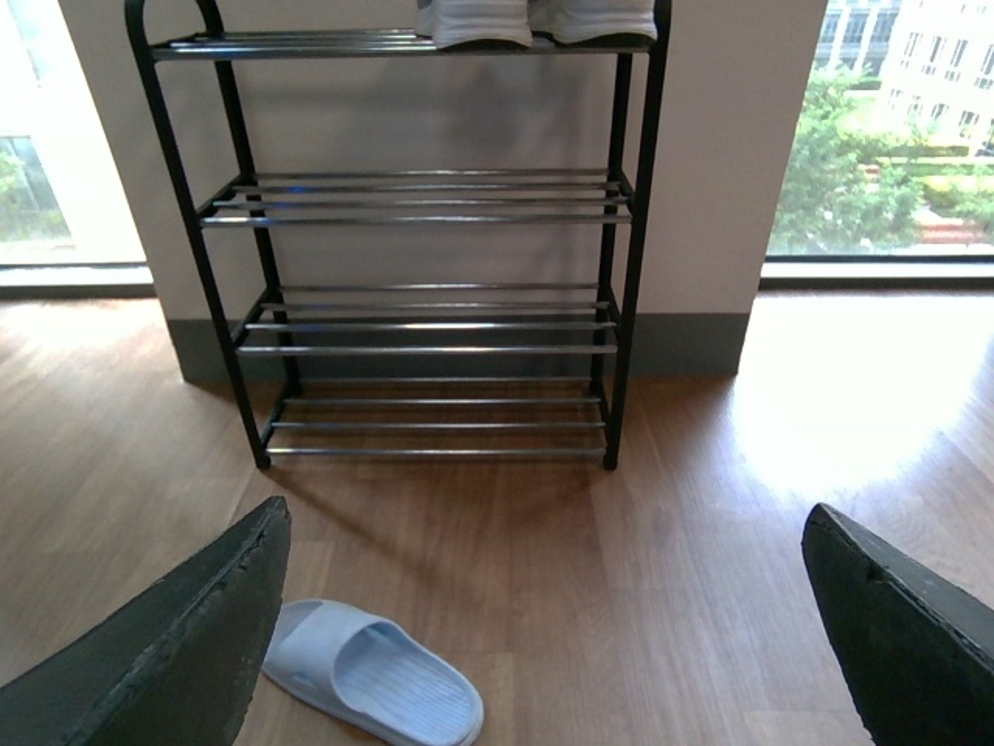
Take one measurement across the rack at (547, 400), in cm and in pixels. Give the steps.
True span ≈ 52.0 cm
Edges: (187, 234), (645, 234)
Span in pixels = 645 - 187 = 458 px
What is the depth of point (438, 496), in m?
0.826
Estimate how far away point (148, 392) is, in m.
1.053
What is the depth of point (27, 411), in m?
1.006
